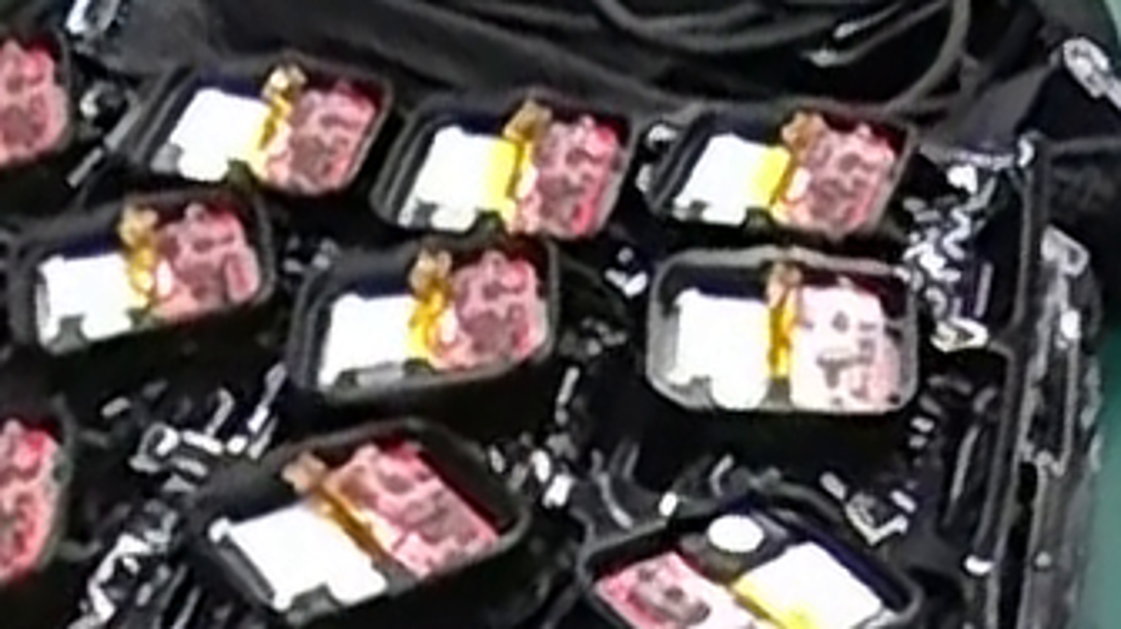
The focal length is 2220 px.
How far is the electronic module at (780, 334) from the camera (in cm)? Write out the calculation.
Endpoints: (644, 327), (918, 339)
Actual span ≈ 4.4 cm
Span in pixels = √((918 − 644)² + (339 − 327)²) = 274 px
Distance = focal length × actual span / span in pixels = 2220 × 4.4 / 274 = 35.6 cm
